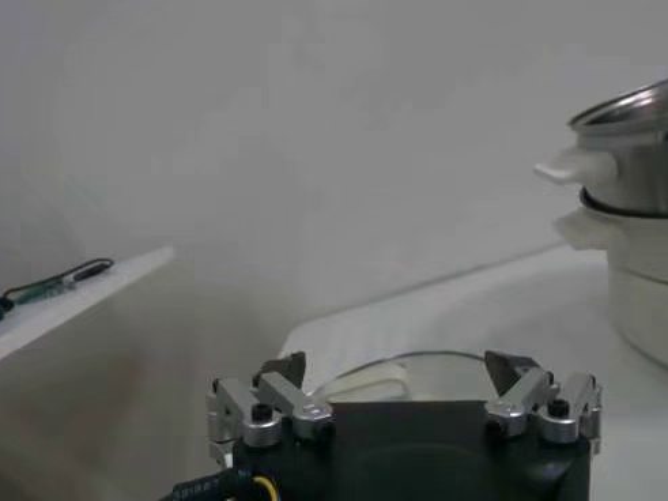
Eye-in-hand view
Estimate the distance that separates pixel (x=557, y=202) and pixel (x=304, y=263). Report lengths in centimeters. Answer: 42.5 centimeters
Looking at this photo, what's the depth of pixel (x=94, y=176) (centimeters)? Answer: 78.9 centimeters
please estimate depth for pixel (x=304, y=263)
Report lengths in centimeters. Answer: 77.6 centimeters
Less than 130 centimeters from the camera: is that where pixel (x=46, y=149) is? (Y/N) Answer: Y
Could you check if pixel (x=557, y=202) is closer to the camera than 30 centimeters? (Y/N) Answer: N
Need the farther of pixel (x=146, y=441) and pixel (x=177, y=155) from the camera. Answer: pixel (x=146, y=441)
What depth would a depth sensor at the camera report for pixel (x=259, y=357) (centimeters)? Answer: 84.1 centimeters
